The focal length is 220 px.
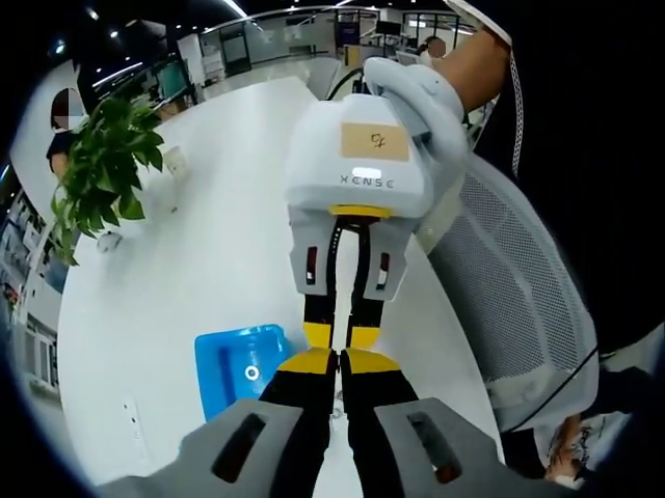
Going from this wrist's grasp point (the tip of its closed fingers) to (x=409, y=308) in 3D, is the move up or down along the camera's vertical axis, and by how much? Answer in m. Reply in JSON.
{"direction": "down", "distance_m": 0.025}

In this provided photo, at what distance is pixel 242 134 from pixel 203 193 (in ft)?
0.953

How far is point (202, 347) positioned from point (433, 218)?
0.426m

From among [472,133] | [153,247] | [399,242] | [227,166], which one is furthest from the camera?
[472,133]

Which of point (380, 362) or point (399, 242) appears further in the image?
point (399, 242)

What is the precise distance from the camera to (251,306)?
300 mm

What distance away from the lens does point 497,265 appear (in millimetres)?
268

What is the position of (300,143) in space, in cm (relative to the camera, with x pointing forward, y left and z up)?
(8.0, 1.4, 4.3)

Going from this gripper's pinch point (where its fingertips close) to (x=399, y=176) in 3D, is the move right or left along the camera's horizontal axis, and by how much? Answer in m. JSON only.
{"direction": "right", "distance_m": 0.019}

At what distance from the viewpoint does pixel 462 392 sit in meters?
0.215

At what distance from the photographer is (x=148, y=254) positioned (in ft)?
1.173

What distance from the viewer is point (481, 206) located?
28.0 cm

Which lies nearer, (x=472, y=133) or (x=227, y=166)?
(x=227, y=166)

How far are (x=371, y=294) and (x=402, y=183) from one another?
9.5 centimetres

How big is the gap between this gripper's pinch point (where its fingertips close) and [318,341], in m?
0.045

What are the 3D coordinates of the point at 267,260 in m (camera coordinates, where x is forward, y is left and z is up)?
(0.341, 0.111, -0.018)

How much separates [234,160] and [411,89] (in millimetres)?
572

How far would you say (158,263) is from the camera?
34.5 centimetres

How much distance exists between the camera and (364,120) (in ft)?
0.243

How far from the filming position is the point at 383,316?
28.6 cm

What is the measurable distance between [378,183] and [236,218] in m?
0.387

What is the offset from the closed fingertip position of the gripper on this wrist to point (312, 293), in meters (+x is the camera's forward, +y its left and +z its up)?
(0.037, 0.021, 0.028)

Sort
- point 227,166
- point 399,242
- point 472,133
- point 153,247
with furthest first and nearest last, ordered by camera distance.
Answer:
1. point 472,133
2. point 227,166
3. point 153,247
4. point 399,242

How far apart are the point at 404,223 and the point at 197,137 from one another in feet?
2.919

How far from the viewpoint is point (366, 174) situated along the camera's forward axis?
2.90 inches

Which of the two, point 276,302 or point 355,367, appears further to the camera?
point 276,302

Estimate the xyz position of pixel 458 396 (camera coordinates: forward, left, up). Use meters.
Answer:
(0.212, -0.165, -0.199)
